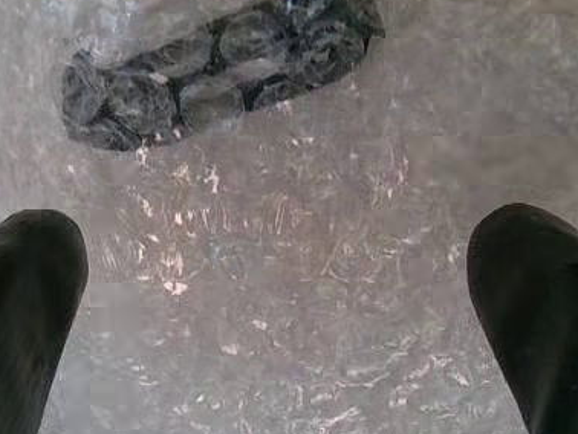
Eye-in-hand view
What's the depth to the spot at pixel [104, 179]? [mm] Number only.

123

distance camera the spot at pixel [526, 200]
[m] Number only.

0.115

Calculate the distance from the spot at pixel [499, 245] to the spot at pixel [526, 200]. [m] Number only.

0.024

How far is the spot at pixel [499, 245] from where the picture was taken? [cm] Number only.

9.5

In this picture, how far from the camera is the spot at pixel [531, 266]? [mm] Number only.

88

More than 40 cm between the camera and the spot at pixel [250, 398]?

No

